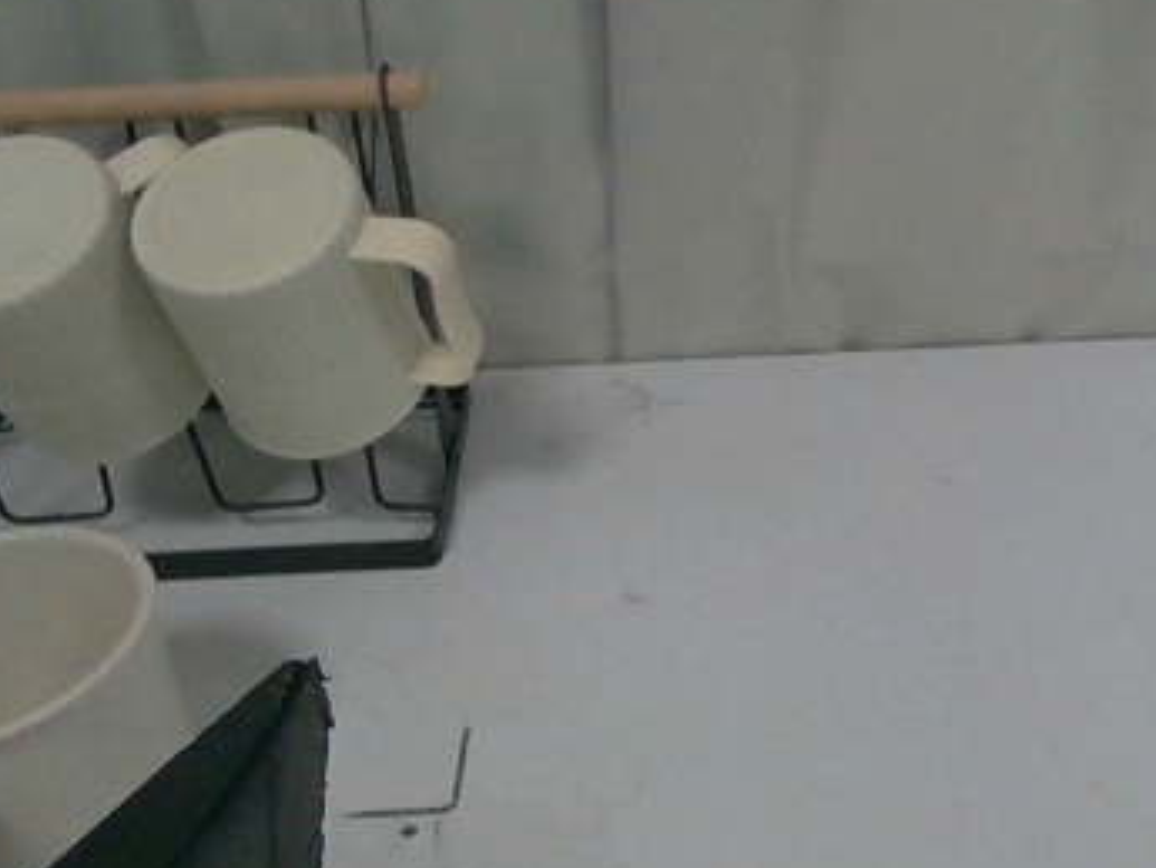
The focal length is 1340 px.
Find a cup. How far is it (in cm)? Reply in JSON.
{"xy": [276, 269], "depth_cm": 41.9}
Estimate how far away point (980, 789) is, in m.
0.42
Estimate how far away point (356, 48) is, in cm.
52.6
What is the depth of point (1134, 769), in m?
0.43
